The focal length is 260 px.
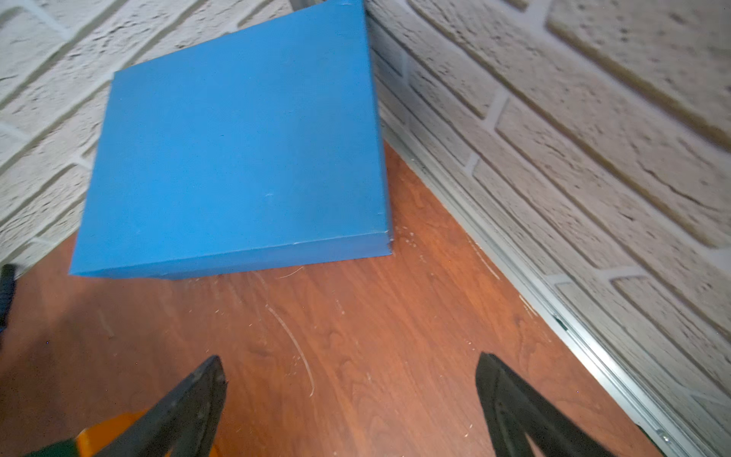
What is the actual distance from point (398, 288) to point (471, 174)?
147 millimetres

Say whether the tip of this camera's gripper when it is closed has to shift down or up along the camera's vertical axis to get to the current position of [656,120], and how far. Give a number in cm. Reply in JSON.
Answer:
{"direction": "up", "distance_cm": 9.6}

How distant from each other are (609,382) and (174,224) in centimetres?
45.0

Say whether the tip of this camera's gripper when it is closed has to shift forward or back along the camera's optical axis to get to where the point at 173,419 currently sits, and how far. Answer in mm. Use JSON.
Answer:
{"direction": "back", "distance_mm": 27}

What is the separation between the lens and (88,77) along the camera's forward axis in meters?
0.316

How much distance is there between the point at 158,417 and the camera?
0.066 meters

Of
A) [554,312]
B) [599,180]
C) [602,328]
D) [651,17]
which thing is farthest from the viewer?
[554,312]

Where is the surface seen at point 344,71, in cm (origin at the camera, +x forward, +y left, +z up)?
(24.6, 1.2, 13.9)

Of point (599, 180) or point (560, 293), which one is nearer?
point (599, 180)

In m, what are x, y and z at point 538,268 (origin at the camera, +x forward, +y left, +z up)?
(0.278, -0.197, -0.042)

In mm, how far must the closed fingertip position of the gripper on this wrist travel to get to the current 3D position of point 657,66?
168

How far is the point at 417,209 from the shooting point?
0.327 meters

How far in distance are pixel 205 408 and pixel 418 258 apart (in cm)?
26.2

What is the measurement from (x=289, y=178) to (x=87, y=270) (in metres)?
0.227

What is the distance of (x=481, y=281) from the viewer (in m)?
0.294

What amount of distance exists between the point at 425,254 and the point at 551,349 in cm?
15.5

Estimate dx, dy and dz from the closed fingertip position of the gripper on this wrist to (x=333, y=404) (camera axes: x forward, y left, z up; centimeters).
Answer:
(19.5, 2.7, -13.7)

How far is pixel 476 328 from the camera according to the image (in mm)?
283

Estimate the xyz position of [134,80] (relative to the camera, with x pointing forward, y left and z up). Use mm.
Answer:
(311, 271, 166)

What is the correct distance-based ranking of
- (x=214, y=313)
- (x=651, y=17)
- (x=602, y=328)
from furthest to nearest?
(x=214, y=313) → (x=602, y=328) → (x=651, y=17)

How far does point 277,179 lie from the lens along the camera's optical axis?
0.235 metres

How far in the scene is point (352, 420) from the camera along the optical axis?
0.282 meters

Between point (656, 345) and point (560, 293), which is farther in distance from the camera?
point (560, 293)

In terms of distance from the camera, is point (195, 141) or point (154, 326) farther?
point (154, 326)

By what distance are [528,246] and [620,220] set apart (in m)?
0.114

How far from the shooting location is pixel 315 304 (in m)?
0.321

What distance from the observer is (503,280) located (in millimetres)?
290
